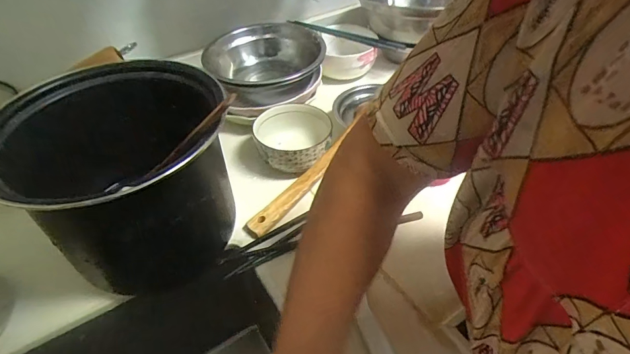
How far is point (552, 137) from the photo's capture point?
170mm

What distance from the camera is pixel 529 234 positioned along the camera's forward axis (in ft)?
0.63

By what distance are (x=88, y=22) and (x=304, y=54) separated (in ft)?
1.61

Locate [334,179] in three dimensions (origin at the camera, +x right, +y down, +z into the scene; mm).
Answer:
(15, 2, 294)

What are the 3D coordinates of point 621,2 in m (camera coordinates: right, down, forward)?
(0.113, -0.064, 0.140)

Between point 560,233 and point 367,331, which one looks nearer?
point 560,233

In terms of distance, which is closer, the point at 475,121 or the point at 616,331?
the point at 616,331

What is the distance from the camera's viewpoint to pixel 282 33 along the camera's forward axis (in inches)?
25.37

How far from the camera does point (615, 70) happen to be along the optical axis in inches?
5.63

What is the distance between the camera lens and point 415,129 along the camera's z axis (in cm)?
23.8

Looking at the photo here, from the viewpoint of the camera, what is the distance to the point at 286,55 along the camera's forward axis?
639 millimetres

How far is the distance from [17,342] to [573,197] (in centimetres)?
47.2

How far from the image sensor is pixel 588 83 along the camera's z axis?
0.499ft

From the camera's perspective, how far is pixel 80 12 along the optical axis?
0.78 metres

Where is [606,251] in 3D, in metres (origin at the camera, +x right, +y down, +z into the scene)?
(0.119, 0.031, 0.156)

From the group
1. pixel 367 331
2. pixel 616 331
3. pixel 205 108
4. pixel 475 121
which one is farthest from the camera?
pixel 205 108

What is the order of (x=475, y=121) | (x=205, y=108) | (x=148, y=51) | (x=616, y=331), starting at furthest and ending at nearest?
(x=148, y=51)
(x=205, y=108)
(x=475, y=121)
(x=616, y=331)

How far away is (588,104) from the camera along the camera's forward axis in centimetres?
15.3

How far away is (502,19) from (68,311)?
1.473 ft

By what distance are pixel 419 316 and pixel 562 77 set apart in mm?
278

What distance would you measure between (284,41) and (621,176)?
577 mm

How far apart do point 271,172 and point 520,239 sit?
14.97 inches

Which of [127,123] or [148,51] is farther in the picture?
[148,51]
